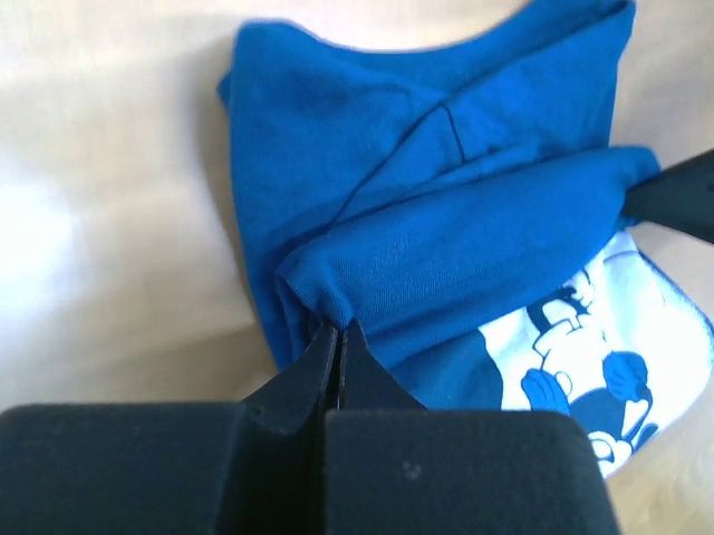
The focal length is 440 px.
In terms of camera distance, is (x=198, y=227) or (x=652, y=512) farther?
(x=652, y=512)

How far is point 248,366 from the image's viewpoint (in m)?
0.149

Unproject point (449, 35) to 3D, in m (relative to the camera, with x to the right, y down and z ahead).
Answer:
(0.034, -0.092, 0.167)

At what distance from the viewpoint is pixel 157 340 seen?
13.4cm

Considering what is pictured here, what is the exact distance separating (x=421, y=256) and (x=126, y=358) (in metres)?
0.099

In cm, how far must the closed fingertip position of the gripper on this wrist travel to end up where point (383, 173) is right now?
5.7

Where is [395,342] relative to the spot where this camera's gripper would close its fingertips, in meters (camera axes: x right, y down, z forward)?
(0.019, 0.006, 0.005)

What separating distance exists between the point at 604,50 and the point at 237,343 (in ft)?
0.669

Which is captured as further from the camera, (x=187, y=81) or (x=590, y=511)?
(x=187, y=81)

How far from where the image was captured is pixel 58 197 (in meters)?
0.117

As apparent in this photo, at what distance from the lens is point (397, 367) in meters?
0.161

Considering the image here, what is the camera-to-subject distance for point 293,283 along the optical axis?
0.455 feet

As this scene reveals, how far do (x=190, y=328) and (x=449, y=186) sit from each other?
0.106 metres

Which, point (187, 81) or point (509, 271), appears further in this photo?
point (509, 271)

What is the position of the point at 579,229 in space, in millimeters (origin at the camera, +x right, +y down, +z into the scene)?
(92, -18, 181)

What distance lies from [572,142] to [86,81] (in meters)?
0.188

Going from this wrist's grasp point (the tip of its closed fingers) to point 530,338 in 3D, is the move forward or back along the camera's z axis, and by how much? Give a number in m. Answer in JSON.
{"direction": "forward", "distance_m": 0.032}

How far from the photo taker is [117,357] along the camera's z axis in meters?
0.129

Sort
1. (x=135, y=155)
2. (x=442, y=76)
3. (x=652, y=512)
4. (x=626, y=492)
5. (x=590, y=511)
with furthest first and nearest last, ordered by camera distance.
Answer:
1. (x=652, y=512)
2. (x=626, y=492)
3. (x=442, y=76)
4. (x=135, y=155)
5. (x=590, y=511)

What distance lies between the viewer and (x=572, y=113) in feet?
0.637

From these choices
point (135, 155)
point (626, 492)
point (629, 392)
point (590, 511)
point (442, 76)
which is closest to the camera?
point (590, 511)

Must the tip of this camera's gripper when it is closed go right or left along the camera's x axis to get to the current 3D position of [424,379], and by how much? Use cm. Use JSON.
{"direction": "right", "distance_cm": 3.0}

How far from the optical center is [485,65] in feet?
0.574

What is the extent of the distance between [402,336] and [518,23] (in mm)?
139

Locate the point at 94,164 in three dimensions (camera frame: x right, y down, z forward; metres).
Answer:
(-0.073, -0.030, 0.119)

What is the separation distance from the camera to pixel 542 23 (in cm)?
18.7

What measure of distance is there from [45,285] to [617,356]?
0.707 feet
